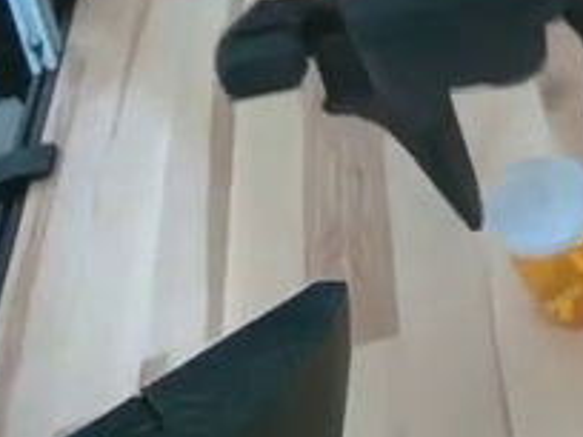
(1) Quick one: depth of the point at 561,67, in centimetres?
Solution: 47.0cm or so.
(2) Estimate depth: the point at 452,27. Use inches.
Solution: The depth is 8.9in.
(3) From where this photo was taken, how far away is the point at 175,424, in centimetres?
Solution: About 7.3cm.
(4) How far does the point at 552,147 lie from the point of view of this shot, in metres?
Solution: About 0.441m.
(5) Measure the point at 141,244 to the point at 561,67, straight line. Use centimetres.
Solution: approx 24.8cm
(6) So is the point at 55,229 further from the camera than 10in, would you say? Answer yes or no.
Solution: yes
